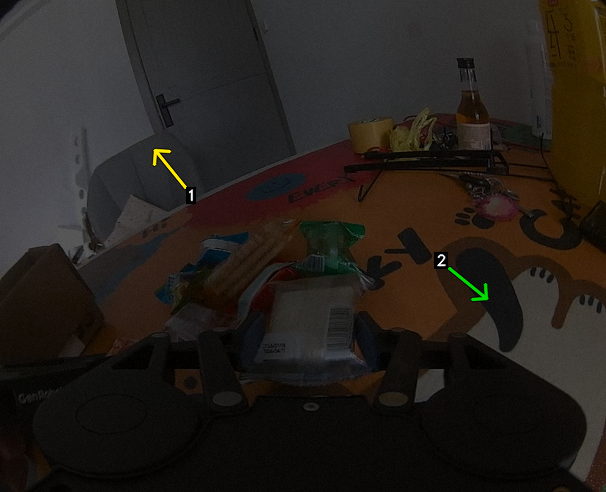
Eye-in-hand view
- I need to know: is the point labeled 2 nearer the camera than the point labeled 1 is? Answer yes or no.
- yes
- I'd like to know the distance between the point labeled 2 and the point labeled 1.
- roughly 112.3cm
